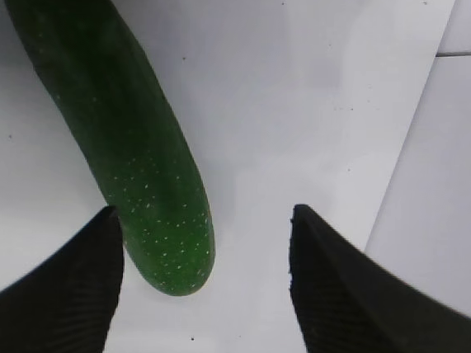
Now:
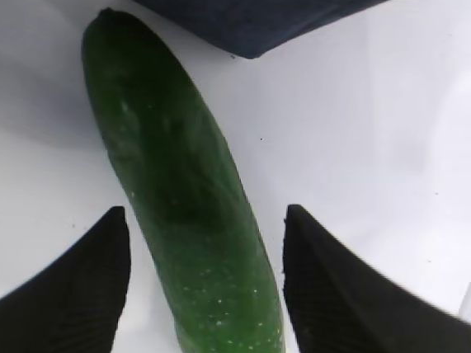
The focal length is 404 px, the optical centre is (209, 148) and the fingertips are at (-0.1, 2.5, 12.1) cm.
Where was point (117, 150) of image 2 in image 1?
[39, 58]
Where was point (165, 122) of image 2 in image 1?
[80, 28]
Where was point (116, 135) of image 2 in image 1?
[36, 43]
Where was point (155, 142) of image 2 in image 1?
[73, 47]
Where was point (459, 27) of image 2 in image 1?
out of view
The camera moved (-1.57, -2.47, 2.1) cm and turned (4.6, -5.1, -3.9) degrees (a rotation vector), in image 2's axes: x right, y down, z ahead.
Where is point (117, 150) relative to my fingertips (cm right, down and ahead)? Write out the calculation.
In image 1: (39, 58)
Lens distortion: small
Corrected for the turn = (39, 58) rotated by (-4.6, 5.1, 3.9) degrees = (87, 84)
Disparity in y = 84 - 150 = -66 px
Pixels from centre = 84 - 148 = -64 px
Depth = (focal length * move down - pixels from centre * move ahead) / disparity = (404 * (-2.47) - (-64) * 2.1) / (-66) = (-997.88 - (-134.4)) / (-66) = -863.48 / (-66) = 13.1 cm
Right of the camera = (x - centre x) * depth / focal length = (117 - 209) * 13.1 / 404 = -3.0 cm
Down from the camera = (y - centre y) * depth / focal length = (150 - 148) * 13.1 / 404 = 0.1 cm
Offset = (right, down, depth) - fingertips = (-3.0, 0.1, 13.1) - (-0.1, 2.5, 12.1) = (-2.9, -2.4, 1.0) cm
If I closed now, would that point be between the fingertips? no
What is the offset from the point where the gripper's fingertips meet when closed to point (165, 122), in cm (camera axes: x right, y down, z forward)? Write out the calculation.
In image 1: (80, 28)
Lens distortion: small
Corrected for the turn = (80, 28) rotated by (-4.6, 5.1, 3.9) degrees = (128, 58)
Disparity in y = 58 - 122 = -64 px
Pixels from centre = 58 - 148 = -90 px
Depth = (focal length * move down - pixels from centre * move ahead) / disparity = (404 * (-2.47) - (-90) * 2.1) / (-64) = (-997.88 - (-189)) / (-64) = -808.88 / (-64) = 12.6 cm
Right of the camera = (x - centre x) * depth / focal length = (165 - 209) * 12.6 / 404 = -1.4 cm
Down from the camera = (y - centre y) * depth / focal length = (122 - 148) * 12.6 / 404 = -0.8 cm
Offset = (right, down, depth) - fingertips = (-1.4, -0.8, 12.6) - (-0.1, 2.5, 12.1) = (-1.3, -3.3, 0.5) cm
If I closed now, would that point be between the fingertips? no
